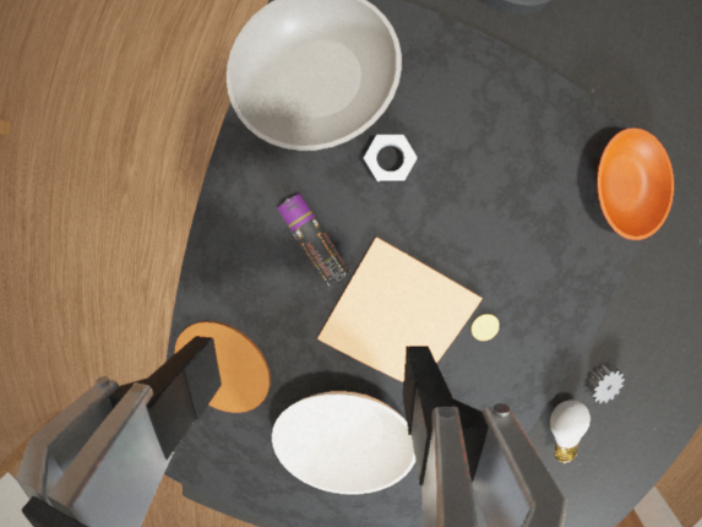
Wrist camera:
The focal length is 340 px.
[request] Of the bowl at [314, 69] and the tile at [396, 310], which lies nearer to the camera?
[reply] The bowl
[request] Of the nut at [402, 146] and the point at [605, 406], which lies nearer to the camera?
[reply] The nut at [402, 146]
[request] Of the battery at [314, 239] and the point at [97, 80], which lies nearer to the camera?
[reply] The battery at [314, 239]
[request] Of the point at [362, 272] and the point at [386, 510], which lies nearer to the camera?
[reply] The point at [362, 272]
